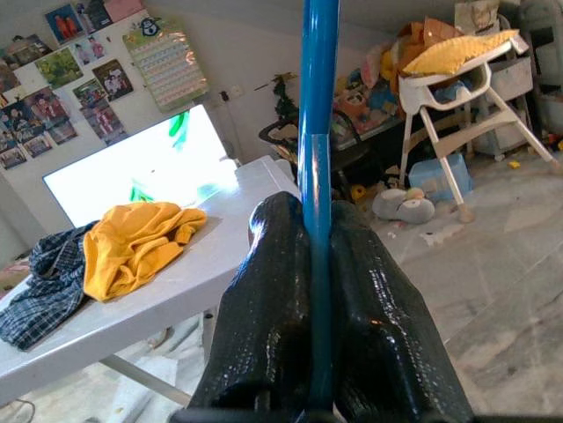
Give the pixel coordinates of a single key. This image doesn't seem to have a single key in it.
What is the depth value of the surface at column 540, row 328? ~104.8 cm.
Give me the depth of the white folding table at column 177, row 281. ~51.4 cm.
